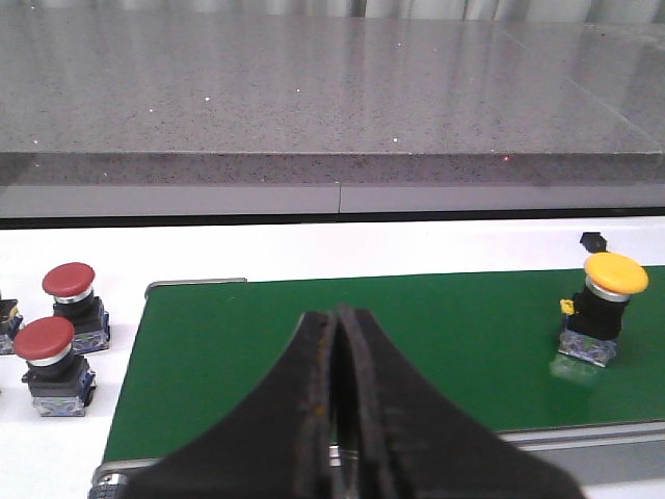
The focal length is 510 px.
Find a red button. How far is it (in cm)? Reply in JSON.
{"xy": [68, 280], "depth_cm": 40.5}
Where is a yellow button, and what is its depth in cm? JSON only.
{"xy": [615, 272], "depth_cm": 34.8}
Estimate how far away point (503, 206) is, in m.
0.629
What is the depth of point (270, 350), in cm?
36.4
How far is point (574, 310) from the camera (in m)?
0.366
